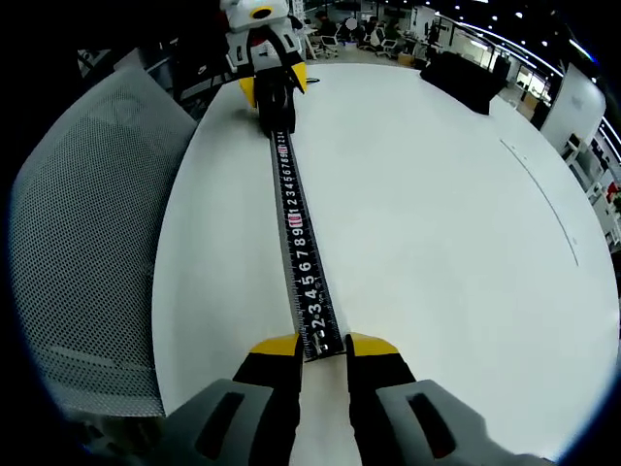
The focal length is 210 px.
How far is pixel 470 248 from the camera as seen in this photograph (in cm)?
15.5

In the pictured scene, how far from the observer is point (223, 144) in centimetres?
23.9

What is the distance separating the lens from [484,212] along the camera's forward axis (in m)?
0.175

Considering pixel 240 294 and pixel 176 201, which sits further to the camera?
pixel 176 201

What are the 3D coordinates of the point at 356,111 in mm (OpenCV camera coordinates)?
(58, -196, 271)

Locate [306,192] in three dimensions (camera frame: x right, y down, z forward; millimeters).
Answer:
(-12, -42, 187)

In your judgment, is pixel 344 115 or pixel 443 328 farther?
pixel 344 115

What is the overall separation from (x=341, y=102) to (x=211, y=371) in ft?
1.266

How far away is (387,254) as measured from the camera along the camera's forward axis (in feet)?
0.508

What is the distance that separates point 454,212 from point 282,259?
0.561 ft

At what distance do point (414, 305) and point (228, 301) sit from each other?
0.138m

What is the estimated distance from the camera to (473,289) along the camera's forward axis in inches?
5.35

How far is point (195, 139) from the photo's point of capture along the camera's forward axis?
25.9 centimetres

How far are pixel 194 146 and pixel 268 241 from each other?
0.727ft

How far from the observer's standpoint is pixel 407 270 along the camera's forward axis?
148mm

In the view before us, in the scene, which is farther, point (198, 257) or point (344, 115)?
point (344, 115)

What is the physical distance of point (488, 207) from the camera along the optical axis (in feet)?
0.586

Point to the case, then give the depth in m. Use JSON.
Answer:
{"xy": [272, 93], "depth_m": 0.195}
